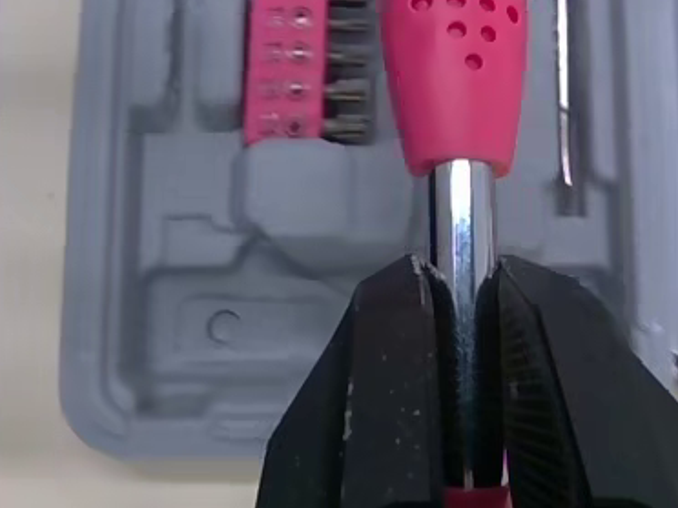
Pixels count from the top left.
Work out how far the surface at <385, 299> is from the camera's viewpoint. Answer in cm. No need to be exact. 8
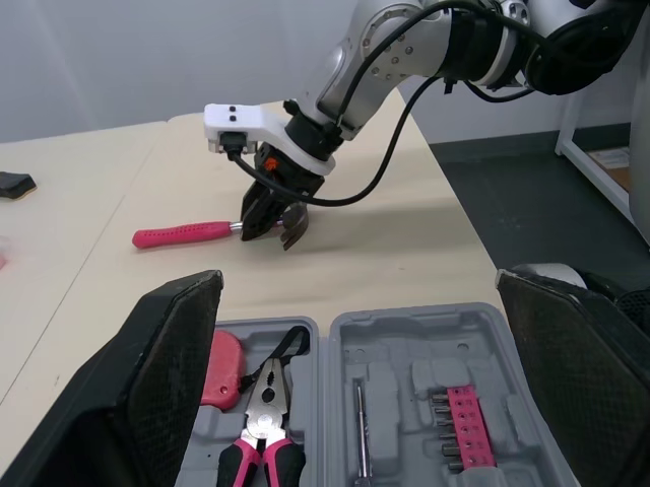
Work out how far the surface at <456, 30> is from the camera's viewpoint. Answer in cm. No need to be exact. 28
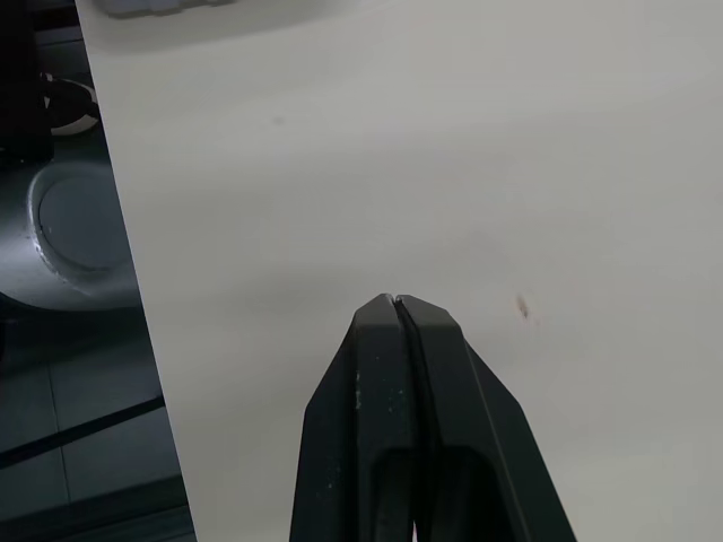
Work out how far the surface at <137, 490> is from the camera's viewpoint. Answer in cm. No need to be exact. 78
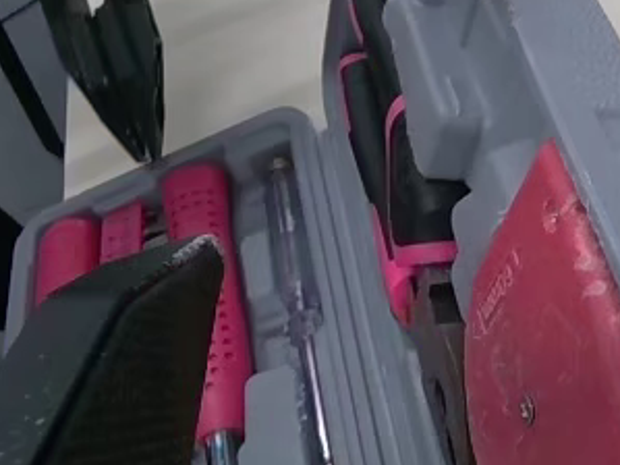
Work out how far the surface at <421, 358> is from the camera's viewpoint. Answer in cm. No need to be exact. 18
